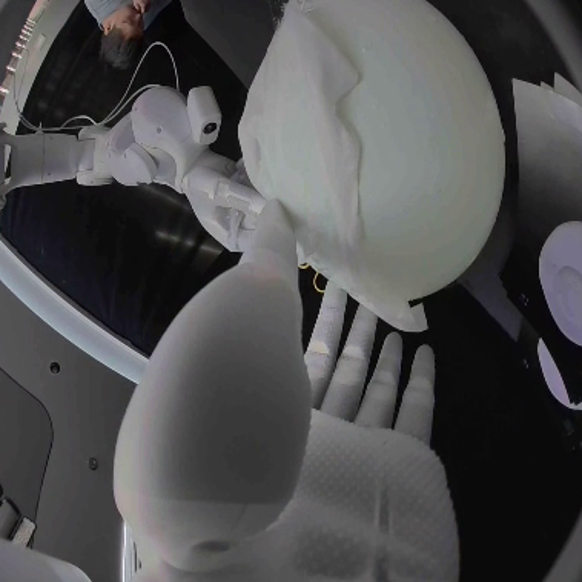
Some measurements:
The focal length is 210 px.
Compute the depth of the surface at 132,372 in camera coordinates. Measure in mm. The camera is 1290 mm from the surface at 132,372.
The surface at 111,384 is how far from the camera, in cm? That's 108.0 cm.
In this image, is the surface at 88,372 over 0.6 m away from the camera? yes
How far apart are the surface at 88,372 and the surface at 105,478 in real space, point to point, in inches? Just about 23.1 in.
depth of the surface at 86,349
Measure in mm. I'd estimate 995 mm.
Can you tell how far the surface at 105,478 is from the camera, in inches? Maybe 29.3 in.
